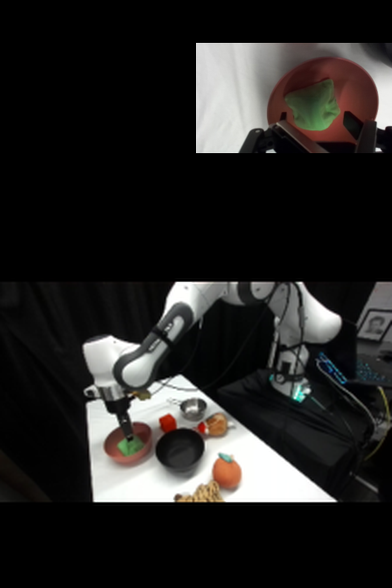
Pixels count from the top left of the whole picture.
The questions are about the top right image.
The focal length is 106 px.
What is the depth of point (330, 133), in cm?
22.3
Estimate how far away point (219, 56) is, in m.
0.182
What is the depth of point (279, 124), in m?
0.104
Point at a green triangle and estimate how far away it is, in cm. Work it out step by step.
Position in the image: (313, 109)
Edge pixels: (307, 87), (323, 129)
Apparent size = √((323 - 307)² + (129 - 87)²) = 45 px
Real size ≈ 8.4 cm
Distance from the camera = focal length · real size / apparent size = 106 · 8.4 / 45 = 19.8 cm
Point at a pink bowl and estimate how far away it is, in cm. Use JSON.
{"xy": [360, 83], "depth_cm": 17.0}
